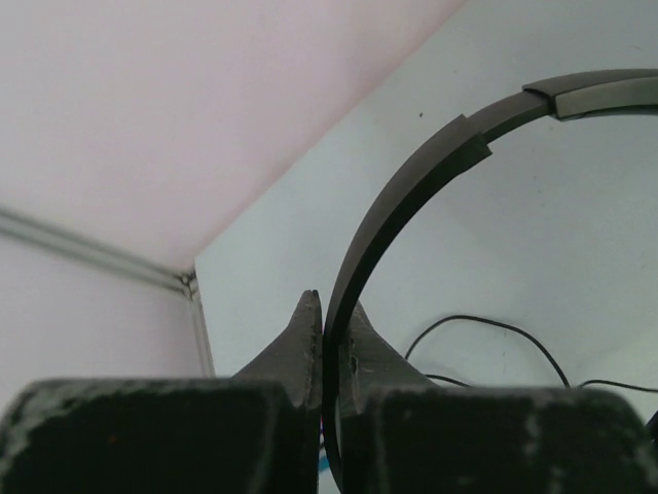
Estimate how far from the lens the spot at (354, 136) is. 0.624 m
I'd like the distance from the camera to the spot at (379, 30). 0.582 m
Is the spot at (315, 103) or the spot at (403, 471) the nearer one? the spot at (403, 471)
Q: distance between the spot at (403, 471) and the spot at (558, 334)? 0.396 m
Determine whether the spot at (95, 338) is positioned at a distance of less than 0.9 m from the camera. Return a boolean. true
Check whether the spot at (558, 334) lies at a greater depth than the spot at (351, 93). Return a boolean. false
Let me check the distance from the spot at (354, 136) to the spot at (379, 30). 0.141 m
